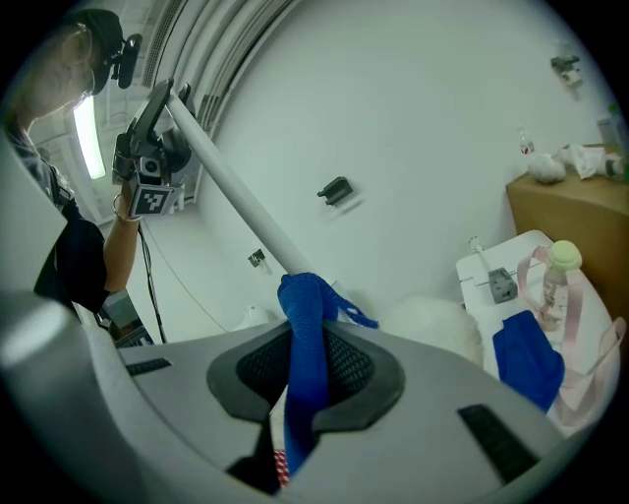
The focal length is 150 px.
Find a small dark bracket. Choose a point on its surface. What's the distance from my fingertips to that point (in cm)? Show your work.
Where the fingertips would meet: at (301, 316), depth ~ 10.7 cm
Small dark bracket: at (336, 189), depth ~ 82.2 cm
Forward = object depth - fingertip depth = 82.2 - 10.7 = 71.5 cm
Right of the fingertips ~ 15.6 cm
Down from the fingertips ~ -38.8 cm
Total distance = sqrt(forward**2 + right**2 + down**2) = sqrt(71.5**2 + 15.6**2 + (-38.8)**2) = 82.8 cm
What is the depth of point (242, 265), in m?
1.940
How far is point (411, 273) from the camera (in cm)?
78.8
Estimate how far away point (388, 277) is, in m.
0.881
